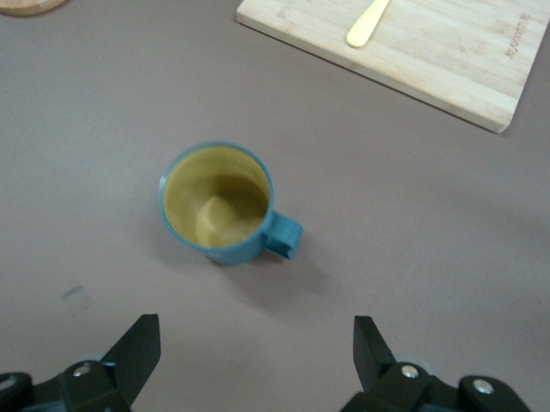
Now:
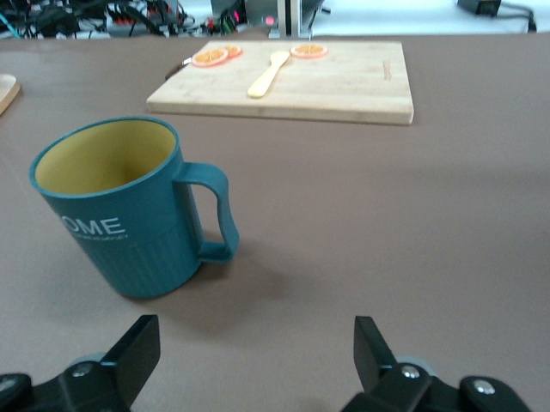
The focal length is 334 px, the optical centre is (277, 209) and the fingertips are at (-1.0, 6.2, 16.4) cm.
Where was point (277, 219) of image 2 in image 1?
[333, 218]
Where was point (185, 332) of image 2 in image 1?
[246, 299]
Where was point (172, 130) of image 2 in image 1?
[263, 168]
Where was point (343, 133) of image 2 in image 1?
[427, 123]
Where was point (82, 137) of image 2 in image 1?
[192, 160]
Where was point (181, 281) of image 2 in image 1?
[249, 260]
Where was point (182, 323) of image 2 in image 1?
[245, 291]
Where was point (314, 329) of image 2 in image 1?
[333, 323]
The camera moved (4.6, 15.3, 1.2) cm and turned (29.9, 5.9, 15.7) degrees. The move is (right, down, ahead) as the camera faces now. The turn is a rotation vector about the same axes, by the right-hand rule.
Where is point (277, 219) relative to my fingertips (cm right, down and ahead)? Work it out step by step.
Same point in image 1: (333, 218)
Lens distortion: small
Without the rotation = (333, 218) rotated by (-29.9, -5.9, -15.7) degrees = (331, 395)
Disparity in y = 395 - 219 = 176 px
Pixels from centre = 395 - 209 = 186 px
Depth = (focal length * move down - pixels from centre * move ahead) / disparity = (334 * 15.3 - 186 * 1.2) / 176 = (5110.2 - 223.2) / 176 = 4887 / 176 = 27.8 cm
Right of the camera = (x - centre x) * depth / focal length = (277 - 277) * 27.8 / 334 = 0.0 cm
Down from the camera = (y - centre y) * depth / focal length = (219 - 209) * 27.8 / 334 = 0.8 cm
Offset = (right, down, depth) - fingertips = (0.0, 0.8, 27.8) - (-1.0, 6.2, 16.4) = (1.0, -5.4, 11.4) cm
Between the fingers? no
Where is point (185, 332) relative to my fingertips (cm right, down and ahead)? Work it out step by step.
Same point in image 1: (246, 299)
Lens distortion: small
Without the rotation = (246, 299) rotated by (-29.9, -5.9, -15.7) degrees = (258, 558)
Disparity in y = 558 - 332 = 226 px
Pixels from centre = 558 - 209 = 349 px
Depth = (focal length * move down - pixels from centre * move ahead) / disparity = (334 * 15.3 - 349 * 1.2) / 226 = (5110.2 - 418.8) / 226 = 4691.4 / 226 = 20.8 cm
Right of the camera = (x - centre x) * depth / focal length = (185 - 277) * 20.8 / 334 = -5.7 cm
Down from the camera = (y - centre y) * depth / focal length = (332 - 209) * 20.8 / 334 = 7.7 cm
Offset = (right, down, depth) - fingertips = (-5.7, 7.7, 20.8) - (-1.0, 6.2, 16.4) = (-4.7, 1.5, 4.4) cm
Between the fingers? no
